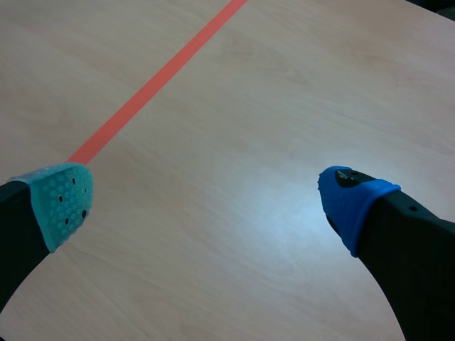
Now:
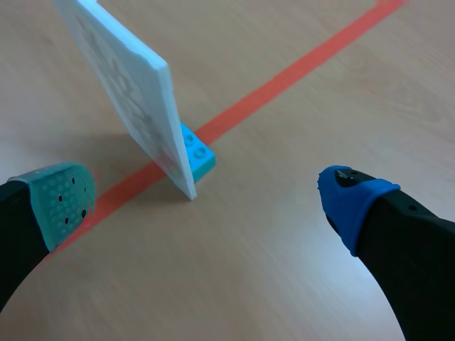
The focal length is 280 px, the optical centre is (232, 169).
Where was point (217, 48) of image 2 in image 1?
[118, 45]
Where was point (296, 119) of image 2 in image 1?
[194, 87]
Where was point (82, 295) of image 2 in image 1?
[62, 250]
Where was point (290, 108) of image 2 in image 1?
[188, 80]
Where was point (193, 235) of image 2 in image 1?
[139, 183]
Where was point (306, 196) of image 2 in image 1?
[213, 137]
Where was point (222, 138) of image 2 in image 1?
[142, 111]
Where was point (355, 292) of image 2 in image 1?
[260, 187]
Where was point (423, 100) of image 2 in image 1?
[277, 59]
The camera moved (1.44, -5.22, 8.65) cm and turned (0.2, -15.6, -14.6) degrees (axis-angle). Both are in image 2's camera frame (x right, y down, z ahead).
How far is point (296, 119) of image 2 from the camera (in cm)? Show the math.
Match in image 1: (194, 87)
Lens distortion: small
Corrected for the turn = (194, 87) rotated by (-0.2, 15.6, 14.6) degrees = (292, 90)
Parallax in y = 90 - 119 = -29 px
Pixels from centre = 90 - 169 = -79 px
Depth = (focal length × move down - pixels from centre × move ahead) / parallax = (280 × (-5.22) - (-79) × 8.65) / (-29) = (-1461.6 - (-683.35)) / (-29) = -778.25 / (-29) = 26.8 cm
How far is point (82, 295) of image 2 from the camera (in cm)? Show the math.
Match in image 1: (62, 250)
Lens distortion: small
Corrected for the turn = (62, 250) rotated by (-0.2, 15.6, 14.6) degrees = (140, 210)
Parallax in y = 210 - 295 = -85 px
Pixels from centre = 210 - 169 = 41 px
Depth = (focal length × move down - pixels from centre × move ahead) / parallax = (280 × (-5.22) - 41 × 8.65) / (-85) = (-1461.6 - 354.65) / (-85) = -1816.25 / (-85) = 21.4 cm
